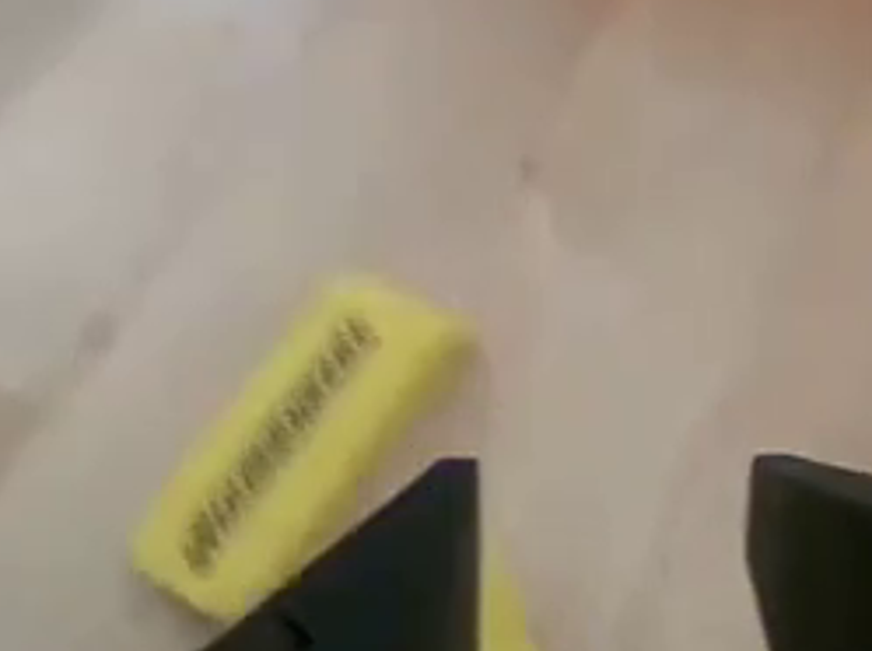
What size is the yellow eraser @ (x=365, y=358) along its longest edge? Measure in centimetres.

I make the yellow eraser @ (x=365, y=358) about 5.3 cm.

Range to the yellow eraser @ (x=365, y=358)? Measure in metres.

Somewhere near 0.167 m.

